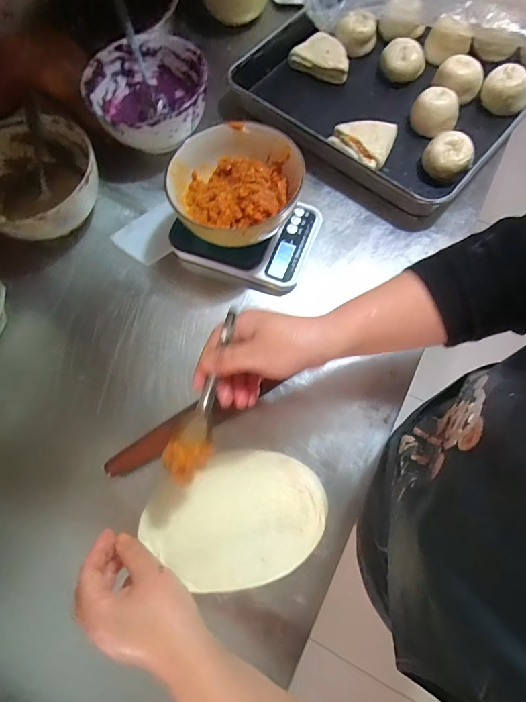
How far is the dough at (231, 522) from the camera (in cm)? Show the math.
Edge pixels: (138, 522), (326, 521)
True size ~ 20.6 cm
Apparent size = sqrt((326 - 138)**2 + (522 - 521)**2) = 188 px
Focal length ~ 380 px
Distance = focal length * true size / apparent size = 380 * 20.6 / 188 = 41.6 cm
